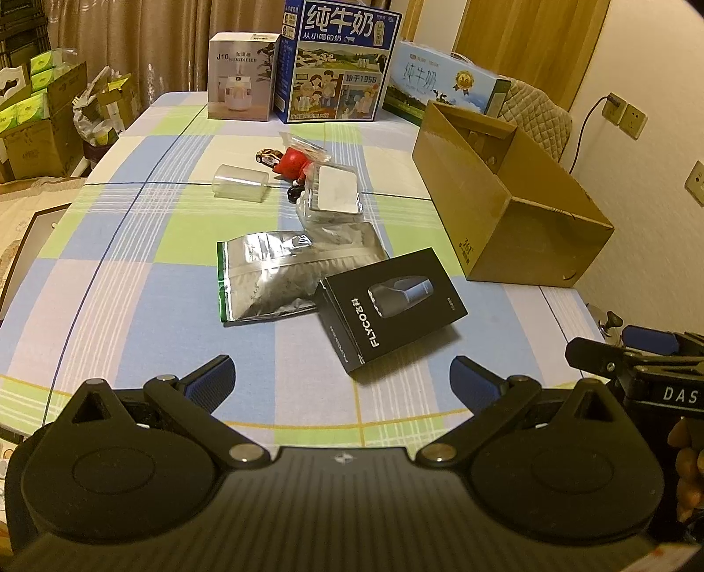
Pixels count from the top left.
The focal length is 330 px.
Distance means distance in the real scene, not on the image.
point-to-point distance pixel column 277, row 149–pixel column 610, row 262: 97cm.
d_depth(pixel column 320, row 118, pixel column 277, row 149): 11cm.
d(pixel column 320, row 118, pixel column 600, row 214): 58cm.
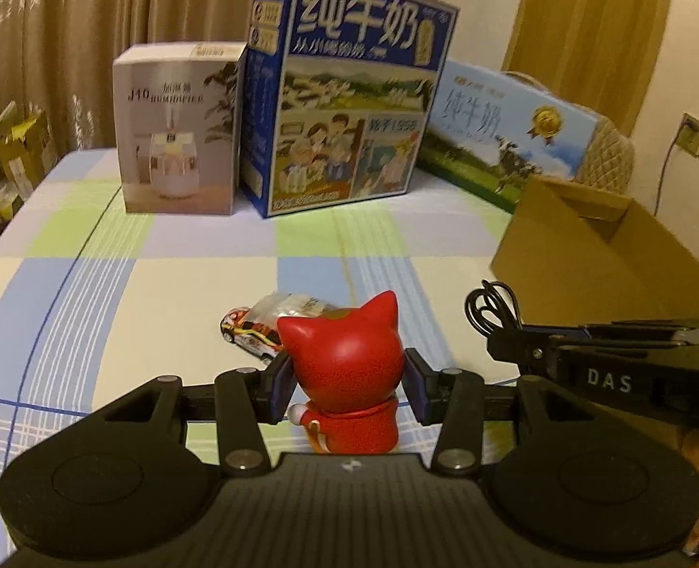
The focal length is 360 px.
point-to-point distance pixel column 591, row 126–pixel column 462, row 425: 52cm.
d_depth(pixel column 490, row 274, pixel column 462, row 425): 33cm.
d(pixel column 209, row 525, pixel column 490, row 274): 41cm.
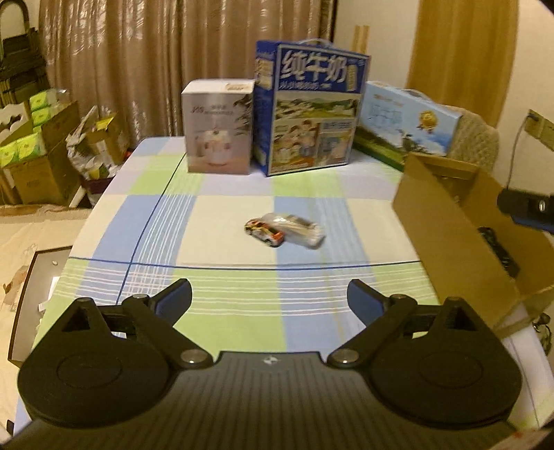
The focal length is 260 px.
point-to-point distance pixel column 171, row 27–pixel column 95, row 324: 151cm.
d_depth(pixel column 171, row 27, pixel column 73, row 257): 69cm.
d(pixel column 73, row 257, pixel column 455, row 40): 111cm.
